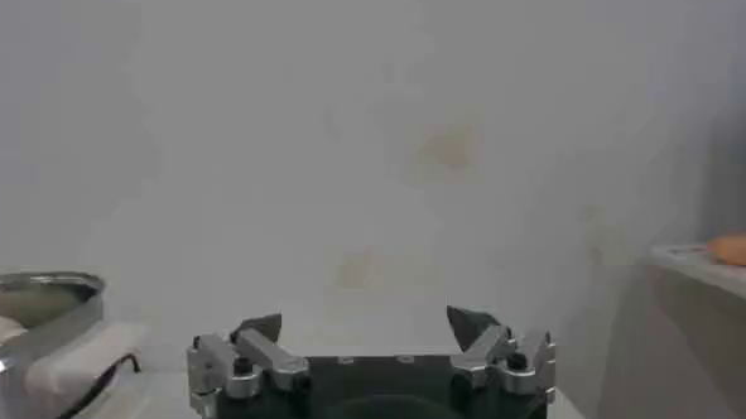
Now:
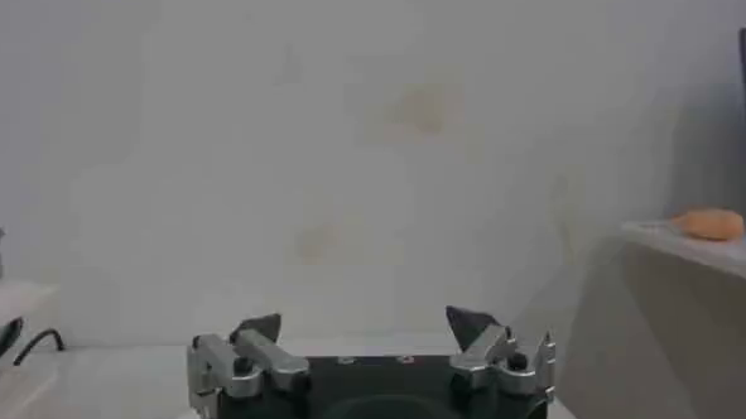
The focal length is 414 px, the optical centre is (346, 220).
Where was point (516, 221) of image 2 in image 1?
[545, 248]
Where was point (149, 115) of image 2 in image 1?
[207, 166]
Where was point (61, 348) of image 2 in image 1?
[137, 370]
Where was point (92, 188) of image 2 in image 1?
[161, 231]
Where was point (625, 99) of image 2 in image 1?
[648, 127]
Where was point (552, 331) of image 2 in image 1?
[586, 353]
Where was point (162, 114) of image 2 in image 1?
[218, 165]
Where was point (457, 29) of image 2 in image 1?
[478, 74]
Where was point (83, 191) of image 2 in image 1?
[154, 233]
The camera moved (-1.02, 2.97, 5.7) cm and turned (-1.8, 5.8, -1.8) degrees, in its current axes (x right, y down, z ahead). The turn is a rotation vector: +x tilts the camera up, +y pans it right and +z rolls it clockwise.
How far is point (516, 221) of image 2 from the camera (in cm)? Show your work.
In image 1: (545, 248)
Lens distortion: small
Without the rotation = (545, 248) rotated by (1.8, -5.8, 1.8) degrees = (495, 239)
Shift in x = 495 - 516 = -21 px
Pixels from centre = 495 - 346 = 149 px
Depth = (focal length * move right - pixels from centre * move ahead) / shift = (414 * (-1.02) - 149 * 5.7) / (-21) = (-422.28 - 849.3) / (-21) = -1271.58 / (-21) = 60.6 cm
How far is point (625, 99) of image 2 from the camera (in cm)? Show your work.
In image 1: (648, 127)
Lens distortion: small
Without the rotation = (648, 127) rotated by (1.8, -5.8, 1.8) degrees = (593, 128)
Shift in x = 593 - 625 = -32 px
Pixels from centre = 593 - 346 = 247 px
Depth = (focal length * move right - pixels from centre * move ahead) / shift = (414 * (-1.02) - 247 * 5.7) / (-32) = (-422.28 - 1407.9) / (-32) = -1830.18 / (-32) = 57.2 cm
